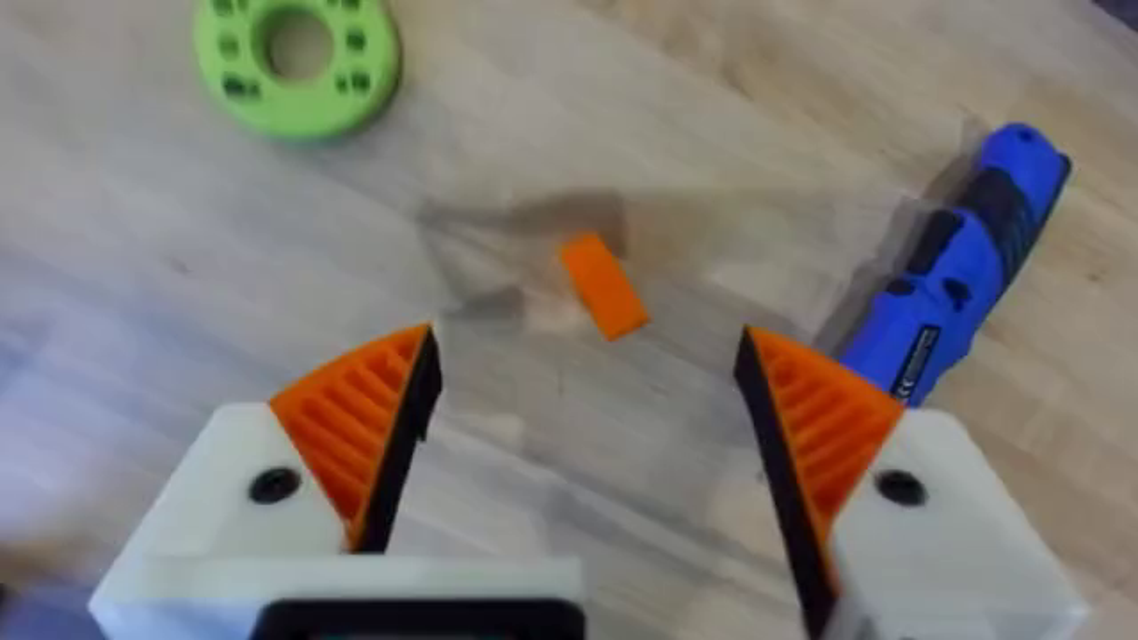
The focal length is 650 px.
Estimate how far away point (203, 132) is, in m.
0.32
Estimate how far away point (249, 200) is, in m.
0.33
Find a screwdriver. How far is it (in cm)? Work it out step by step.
Position in the image: (955, 258)
Edge pixels: (922, 234), (1003, 291)
Apparent span = √((1003 − 922)² + (291 − 234)²) = 99 px
True span ≈ 4.9 cm
Depth = focal length × true span / apparent span = 650 × 4.9 / 99 = 32.2 cm
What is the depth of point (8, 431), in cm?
32.9
